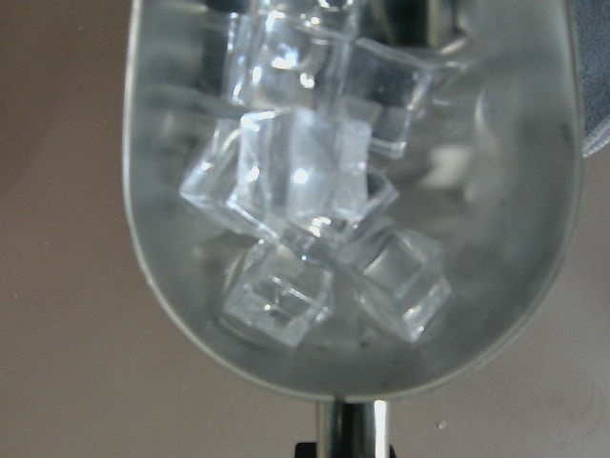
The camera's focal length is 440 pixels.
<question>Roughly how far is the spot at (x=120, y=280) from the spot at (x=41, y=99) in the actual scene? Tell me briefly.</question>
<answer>roughly 11.6 cm</answer>
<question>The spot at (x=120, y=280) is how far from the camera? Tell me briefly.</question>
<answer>28.2 cm from the camera.</answer>
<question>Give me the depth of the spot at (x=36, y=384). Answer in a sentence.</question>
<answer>It's 29.9 cm away.</answer>
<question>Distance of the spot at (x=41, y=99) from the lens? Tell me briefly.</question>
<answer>Maybe 25.3 cm.</answer>
